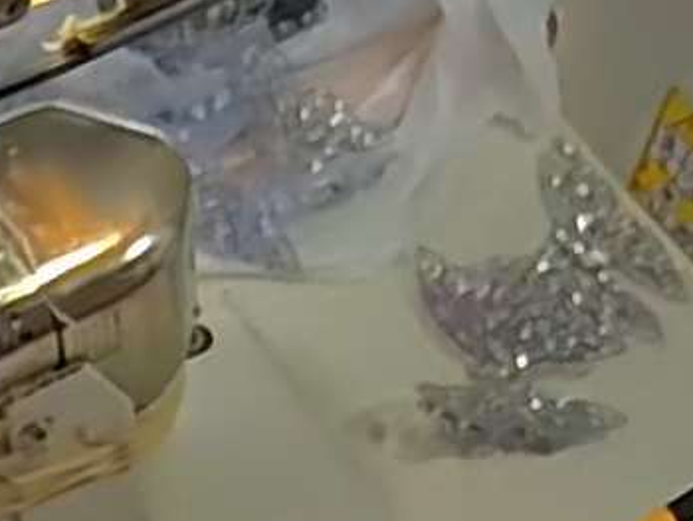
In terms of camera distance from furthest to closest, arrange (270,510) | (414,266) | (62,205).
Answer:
(414,266), (270,510), (62,205)

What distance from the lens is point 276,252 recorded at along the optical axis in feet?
1.62

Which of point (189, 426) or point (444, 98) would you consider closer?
point (189, 426)

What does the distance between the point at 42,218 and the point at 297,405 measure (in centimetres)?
19.7

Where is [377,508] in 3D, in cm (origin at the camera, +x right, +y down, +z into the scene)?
(1.0, 7.9, 45.6)

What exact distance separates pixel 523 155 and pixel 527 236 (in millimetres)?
40

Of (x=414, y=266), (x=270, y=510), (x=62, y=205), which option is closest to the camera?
(x=62, y=205)

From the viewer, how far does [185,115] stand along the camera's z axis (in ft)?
1.73

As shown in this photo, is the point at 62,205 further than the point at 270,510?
No

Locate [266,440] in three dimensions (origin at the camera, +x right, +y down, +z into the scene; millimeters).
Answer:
(-26, 59, 466)

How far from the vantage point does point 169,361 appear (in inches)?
13.13

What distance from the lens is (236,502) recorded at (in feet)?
1.48

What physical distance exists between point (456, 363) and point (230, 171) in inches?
4.24

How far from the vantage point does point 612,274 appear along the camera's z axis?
509mm

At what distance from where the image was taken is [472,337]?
48.6 centimetres

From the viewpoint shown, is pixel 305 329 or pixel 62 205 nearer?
pixel 62 205

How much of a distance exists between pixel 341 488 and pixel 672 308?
13.9 cm

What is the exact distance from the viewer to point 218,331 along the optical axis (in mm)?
483

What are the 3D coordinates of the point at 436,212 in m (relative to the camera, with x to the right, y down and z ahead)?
(0.032, -0.017, 0.510)

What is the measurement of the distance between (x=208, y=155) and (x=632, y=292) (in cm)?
16.0

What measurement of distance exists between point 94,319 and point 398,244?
0.22m

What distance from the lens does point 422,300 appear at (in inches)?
19.54

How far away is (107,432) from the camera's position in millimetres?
326
